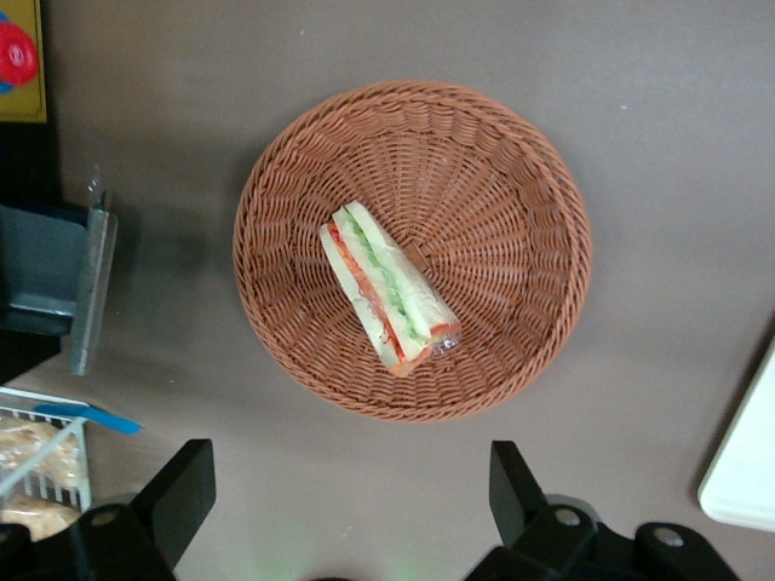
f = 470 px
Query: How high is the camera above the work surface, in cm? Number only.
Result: 42.1
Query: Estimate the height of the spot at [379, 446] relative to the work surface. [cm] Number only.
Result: 0.0
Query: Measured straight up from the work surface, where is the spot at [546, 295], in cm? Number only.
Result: 3.6
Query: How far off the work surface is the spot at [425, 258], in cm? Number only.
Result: 1.8
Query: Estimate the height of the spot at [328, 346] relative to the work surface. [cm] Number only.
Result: 2.3
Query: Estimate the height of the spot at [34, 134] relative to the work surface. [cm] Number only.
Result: 2.8
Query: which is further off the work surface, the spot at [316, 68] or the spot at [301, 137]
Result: spot at [301, 137]
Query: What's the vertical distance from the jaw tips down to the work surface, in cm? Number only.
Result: 29.0
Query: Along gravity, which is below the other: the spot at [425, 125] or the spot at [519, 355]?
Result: spot at [425, 125]
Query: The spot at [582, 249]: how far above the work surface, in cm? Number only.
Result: 5.7
